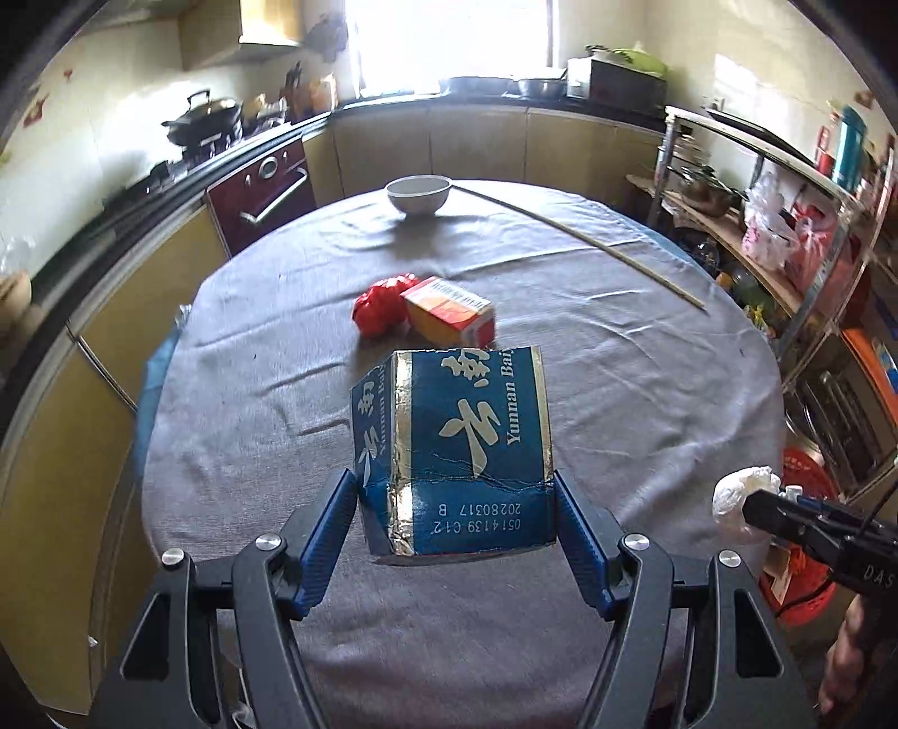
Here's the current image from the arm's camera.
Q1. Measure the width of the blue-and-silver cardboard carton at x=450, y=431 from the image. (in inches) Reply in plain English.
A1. About 2.6 in.

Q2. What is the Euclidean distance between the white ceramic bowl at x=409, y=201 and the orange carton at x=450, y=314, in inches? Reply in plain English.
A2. About 12.6 in, straight-line.

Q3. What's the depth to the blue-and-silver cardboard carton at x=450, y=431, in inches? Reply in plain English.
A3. Close to 4.1 in.

